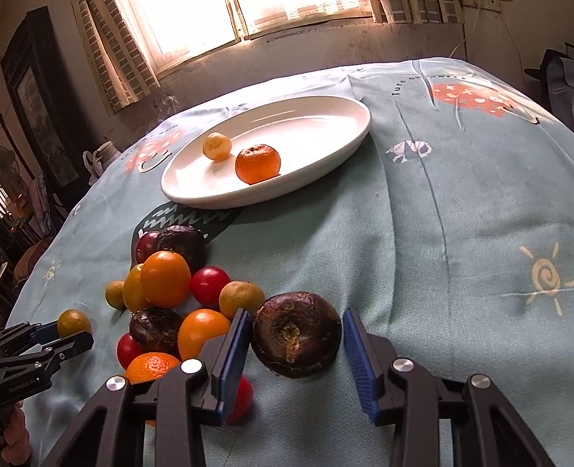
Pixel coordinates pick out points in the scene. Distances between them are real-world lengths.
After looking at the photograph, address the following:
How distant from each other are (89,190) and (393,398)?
63.8 centimetres

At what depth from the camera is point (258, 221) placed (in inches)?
9.04

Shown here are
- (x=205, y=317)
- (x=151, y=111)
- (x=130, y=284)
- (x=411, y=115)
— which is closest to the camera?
(x=205, y=317)

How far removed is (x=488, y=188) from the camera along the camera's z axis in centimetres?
16.3

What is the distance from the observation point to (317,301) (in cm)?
11.1

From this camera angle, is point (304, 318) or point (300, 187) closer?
point (304, 318)

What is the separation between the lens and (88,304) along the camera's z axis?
22.5cm

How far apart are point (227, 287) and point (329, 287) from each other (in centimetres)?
6.3

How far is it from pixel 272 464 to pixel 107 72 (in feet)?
4.45

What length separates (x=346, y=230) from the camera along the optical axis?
17.6 centimetres

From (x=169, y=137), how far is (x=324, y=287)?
1.578 feet

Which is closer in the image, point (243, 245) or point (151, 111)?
point (243, 245)

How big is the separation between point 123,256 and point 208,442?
225mm

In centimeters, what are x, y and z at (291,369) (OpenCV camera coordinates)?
(0.1, 5.5, 9.9)

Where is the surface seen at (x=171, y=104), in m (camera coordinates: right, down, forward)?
(-0.535, -0.597, 1.052)

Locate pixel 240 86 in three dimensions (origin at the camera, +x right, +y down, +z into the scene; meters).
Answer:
(-0.213, -0.657, 1.056)

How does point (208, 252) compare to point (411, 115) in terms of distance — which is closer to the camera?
point (208, 252)

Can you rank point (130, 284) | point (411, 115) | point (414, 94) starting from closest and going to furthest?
point (130, 284) < point (411, 115) < point (414, 94)

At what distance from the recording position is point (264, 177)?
24.4 cm

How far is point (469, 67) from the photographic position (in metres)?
0.39

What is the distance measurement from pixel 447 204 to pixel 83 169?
173.1 cm

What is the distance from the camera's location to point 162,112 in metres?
1.08

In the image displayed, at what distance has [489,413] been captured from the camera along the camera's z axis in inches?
1.75
